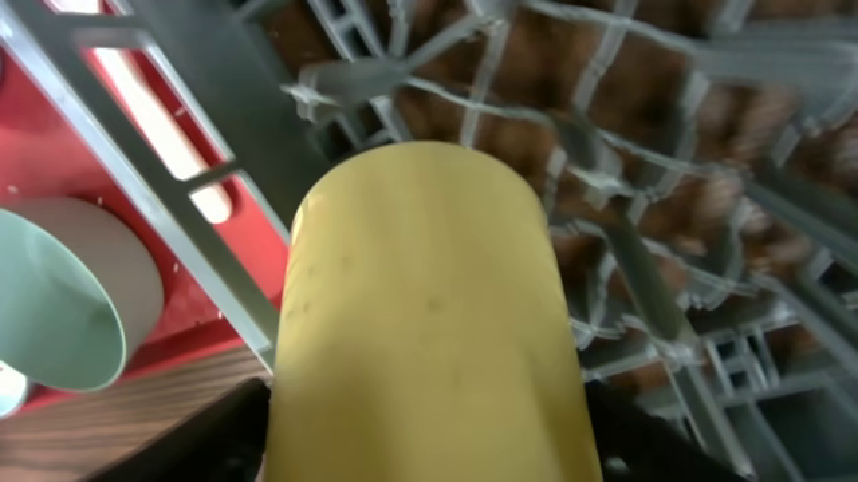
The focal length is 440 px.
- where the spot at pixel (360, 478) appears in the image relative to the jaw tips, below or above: below
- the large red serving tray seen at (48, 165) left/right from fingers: 8.6 in left
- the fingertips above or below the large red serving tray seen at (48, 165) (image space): below
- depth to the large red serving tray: 9.8 in
